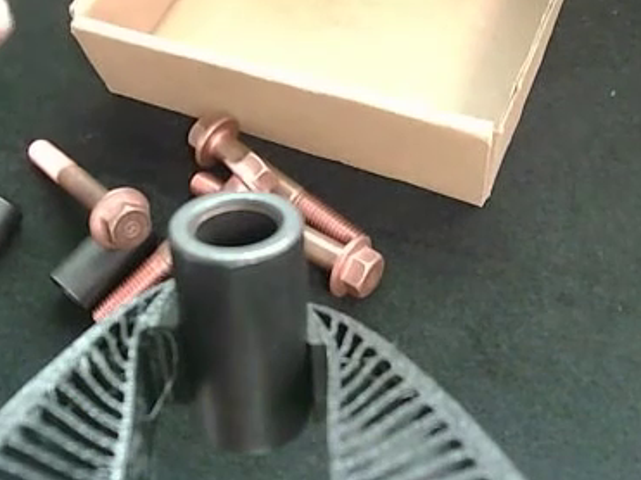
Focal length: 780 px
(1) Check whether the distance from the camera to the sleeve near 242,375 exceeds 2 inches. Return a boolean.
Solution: True
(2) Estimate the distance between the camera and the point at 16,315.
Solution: 10.8 inches.
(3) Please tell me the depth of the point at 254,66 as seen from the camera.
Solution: 10.2 inches.
